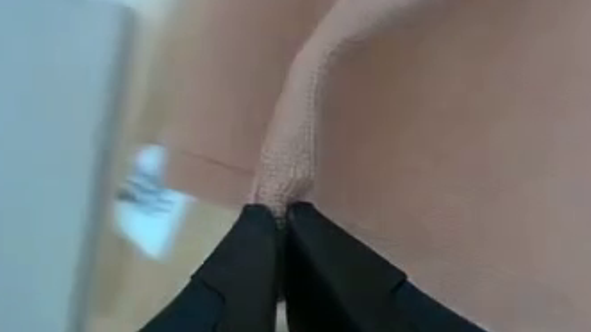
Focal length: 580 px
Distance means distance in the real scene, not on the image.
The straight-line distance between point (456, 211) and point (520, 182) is 0.02 metres.
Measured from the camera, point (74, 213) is 0.28 metres away.
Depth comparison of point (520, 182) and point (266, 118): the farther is point (266, 118).
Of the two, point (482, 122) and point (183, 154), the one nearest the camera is point (482, 122).
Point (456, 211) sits 0.22 metres from the camera.
